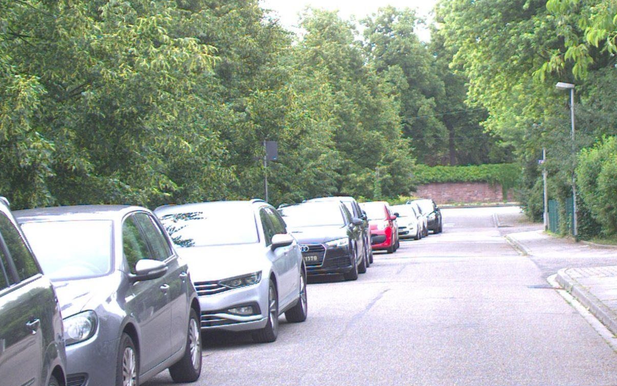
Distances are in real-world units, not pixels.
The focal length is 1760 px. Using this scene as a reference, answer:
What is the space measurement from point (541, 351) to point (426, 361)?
1.43 m

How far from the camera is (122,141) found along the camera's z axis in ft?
71.3

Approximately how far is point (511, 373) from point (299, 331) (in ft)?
17.2

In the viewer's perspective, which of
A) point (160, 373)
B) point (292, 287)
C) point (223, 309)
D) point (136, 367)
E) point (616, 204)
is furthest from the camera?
point (616, 204)

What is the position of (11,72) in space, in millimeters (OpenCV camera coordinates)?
(-3164, -1275, 18782)

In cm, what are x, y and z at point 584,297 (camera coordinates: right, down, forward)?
(385, 145, 2456)

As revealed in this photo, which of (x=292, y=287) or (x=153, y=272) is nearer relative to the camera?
(x=153, y=272)

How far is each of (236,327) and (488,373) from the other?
3.73 meters

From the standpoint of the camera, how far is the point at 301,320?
2054cm

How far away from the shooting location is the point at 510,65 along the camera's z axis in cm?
5420

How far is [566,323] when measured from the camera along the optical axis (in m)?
19.4

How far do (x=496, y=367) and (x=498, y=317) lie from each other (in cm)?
574

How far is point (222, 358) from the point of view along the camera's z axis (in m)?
16.3

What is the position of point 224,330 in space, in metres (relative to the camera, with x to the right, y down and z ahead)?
(-0.82, 1.34, 17.27)

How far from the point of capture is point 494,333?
59.3 ft

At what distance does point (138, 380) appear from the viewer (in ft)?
38.7

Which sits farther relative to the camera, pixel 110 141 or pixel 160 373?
pixel 110 141

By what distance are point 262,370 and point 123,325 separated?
375 cm

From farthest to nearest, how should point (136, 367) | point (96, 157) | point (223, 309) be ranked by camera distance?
point (96, 157), point (223, 309), point (136, 367)

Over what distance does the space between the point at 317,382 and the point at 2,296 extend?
580 cm

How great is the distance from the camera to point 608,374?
14004 mm

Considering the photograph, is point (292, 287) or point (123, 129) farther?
point (123, 129)

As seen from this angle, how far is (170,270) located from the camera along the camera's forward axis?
12.4 m
